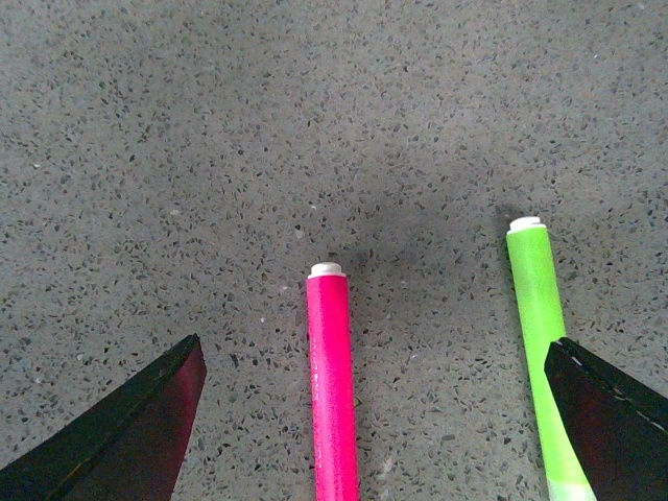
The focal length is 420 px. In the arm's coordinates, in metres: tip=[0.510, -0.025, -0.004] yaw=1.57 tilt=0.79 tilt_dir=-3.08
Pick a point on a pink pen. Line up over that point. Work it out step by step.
Pink pen: pixel (326, 284)
Where the gripper would land: (363, 355)
Error right in the image ≈ -0.014 m
Error up in the image ≈ 0.025 m
Image right, in the arm's axes = (cos(yaw), sin(yaw)) = (cos(1.57), sin(1.57)) = (0.001, 1.000)
Image up, in the arm's axes = (-sin(yaw), cos(yaw)) = (-1.000, 0.001)
Move = error right × image right + error up × image up = -0.014 × (0.001, 1.000) + 0.025 × (-1.000, 0.001) = (-0.025, -0.014) m
Target = tip + move = (0.510, -0.025) + (-0.025, -0.014) = (0.485, -0.039) m
Length of the move = √((-0.025)² + (-0.014)²) = 0.029 m
Lined up before moving (within 0.02 m)? 0.029 ≥ 0.02, so no
